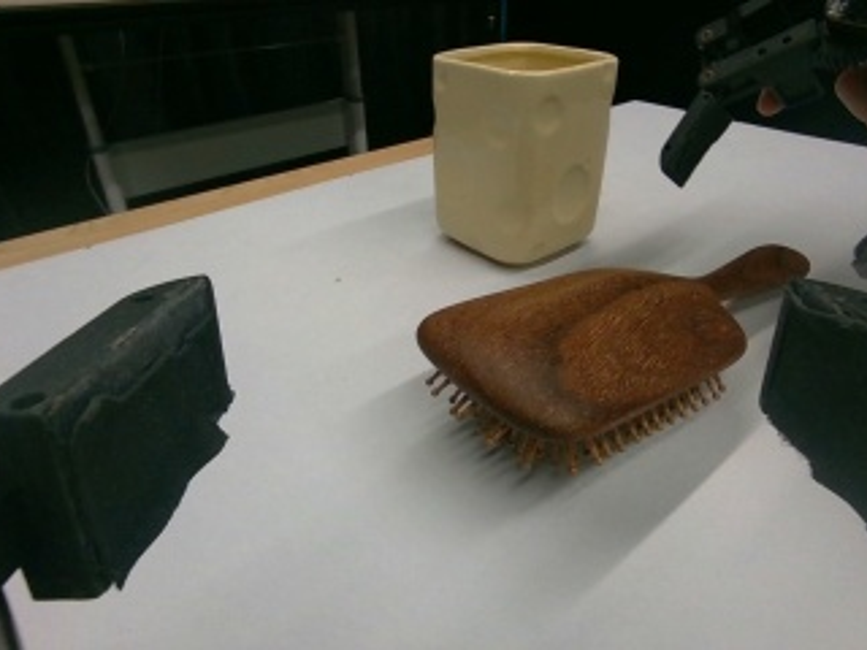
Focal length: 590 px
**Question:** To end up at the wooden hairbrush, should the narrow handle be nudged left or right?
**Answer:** left

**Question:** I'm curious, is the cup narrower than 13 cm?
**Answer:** yes

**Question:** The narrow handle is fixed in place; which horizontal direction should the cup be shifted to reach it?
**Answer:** right

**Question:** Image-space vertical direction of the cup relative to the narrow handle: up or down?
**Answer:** up

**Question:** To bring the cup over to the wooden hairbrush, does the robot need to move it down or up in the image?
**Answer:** down

